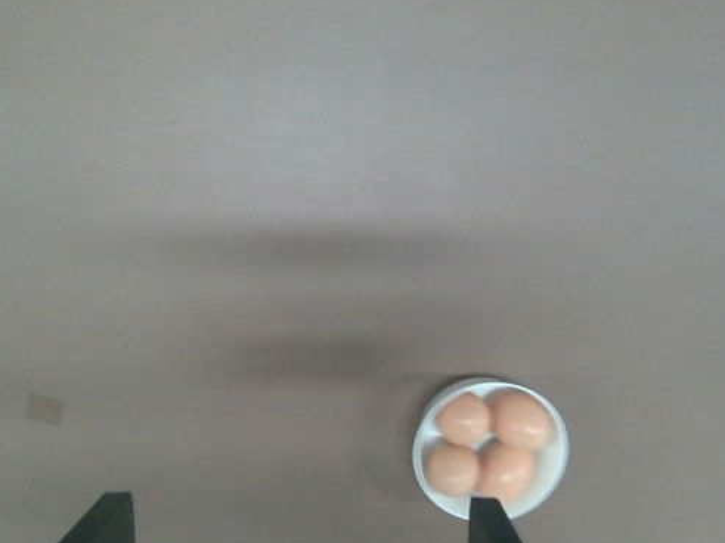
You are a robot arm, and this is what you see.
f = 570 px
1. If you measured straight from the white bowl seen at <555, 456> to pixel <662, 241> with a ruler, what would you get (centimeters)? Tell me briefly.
~19.5 cm
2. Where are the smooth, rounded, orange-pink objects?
Inside the white bowl
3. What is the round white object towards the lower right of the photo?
A bowl
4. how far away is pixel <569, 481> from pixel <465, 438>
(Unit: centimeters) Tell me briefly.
About 13.6 cm, straight-line.
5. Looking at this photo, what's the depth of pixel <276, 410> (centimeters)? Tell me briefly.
Looks like 47.7 cm.
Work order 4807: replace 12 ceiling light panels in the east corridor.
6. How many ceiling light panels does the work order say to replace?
The work order says to replace 12 ceiling light panels.
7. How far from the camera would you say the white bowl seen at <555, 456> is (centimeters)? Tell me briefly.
That's 45.2 cm.
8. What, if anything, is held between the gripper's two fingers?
Nothing is held between the gripper's fingers.
